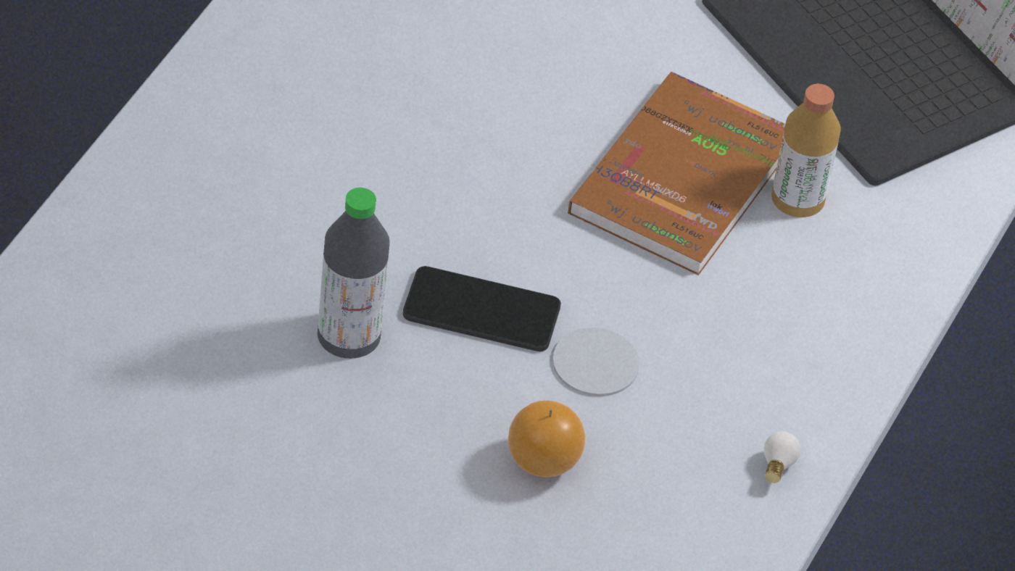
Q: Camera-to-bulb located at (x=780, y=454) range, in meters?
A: approx. 3.93 meters
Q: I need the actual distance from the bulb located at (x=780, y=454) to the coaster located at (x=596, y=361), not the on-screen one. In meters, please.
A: approx. 0.22 meters
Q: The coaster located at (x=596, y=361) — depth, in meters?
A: approx. 4.02 meters
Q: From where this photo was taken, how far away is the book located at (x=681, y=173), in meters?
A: approx. 4.18 meters
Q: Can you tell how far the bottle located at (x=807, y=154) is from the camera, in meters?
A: approx. 4.11 meters
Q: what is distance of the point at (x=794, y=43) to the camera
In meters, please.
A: approx. 4.34 meters
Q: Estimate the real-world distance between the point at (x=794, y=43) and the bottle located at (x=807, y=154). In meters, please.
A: approx. 0.26 meters
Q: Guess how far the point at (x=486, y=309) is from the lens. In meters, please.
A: approx. 4.05 meters
